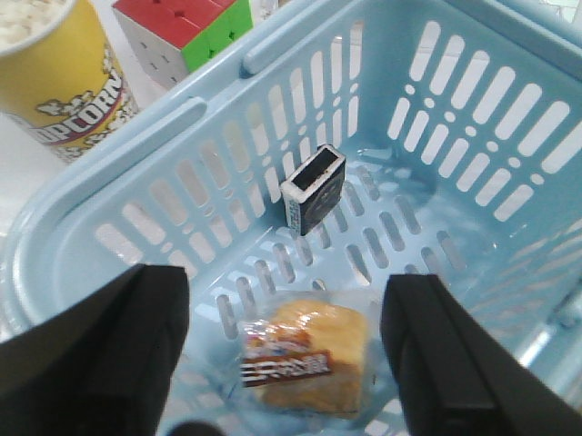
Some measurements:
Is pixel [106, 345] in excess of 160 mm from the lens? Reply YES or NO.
NO.
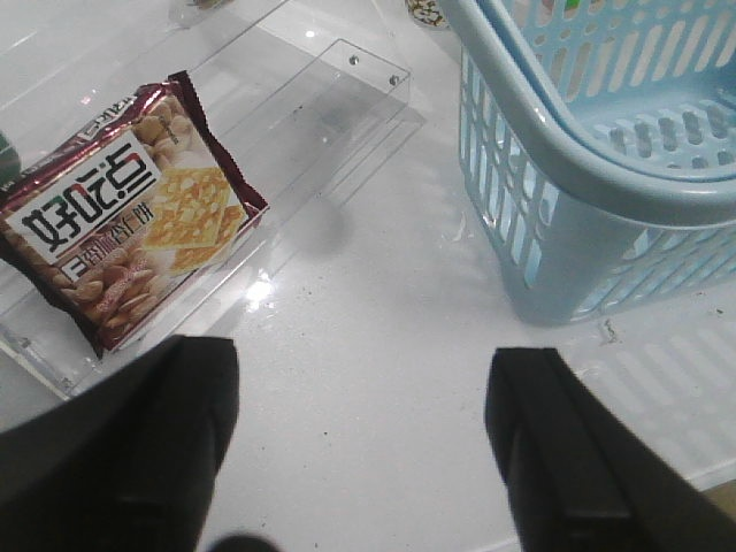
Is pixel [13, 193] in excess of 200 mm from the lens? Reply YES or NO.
YES.
